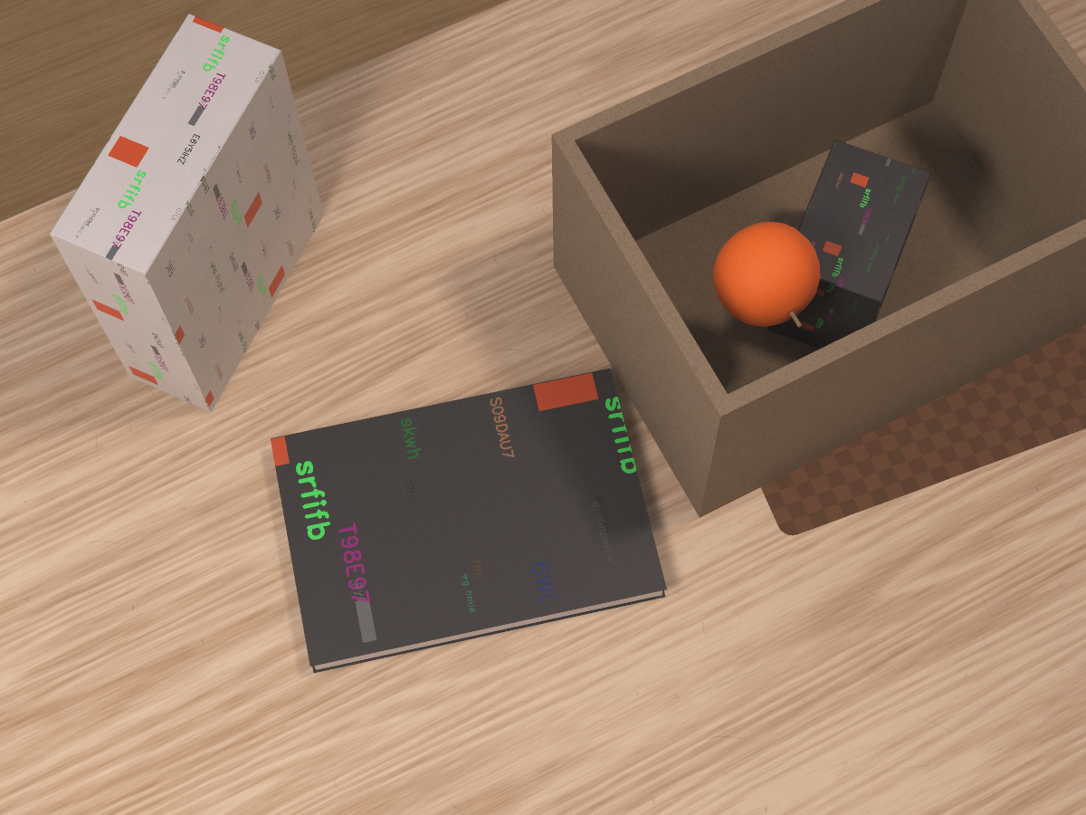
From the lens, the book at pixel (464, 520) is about 112.9 centimetres away.
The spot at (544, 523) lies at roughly 112.8 centimetres from the camera.
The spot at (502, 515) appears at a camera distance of 113.0 centimetres.
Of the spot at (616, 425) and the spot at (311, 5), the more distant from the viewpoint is the spot at (311, 5).
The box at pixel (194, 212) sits 102.1 centimetres from the camera.
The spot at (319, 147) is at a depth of 125.2 centimetres.
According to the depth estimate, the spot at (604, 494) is 113.5 centimetres from the camera.
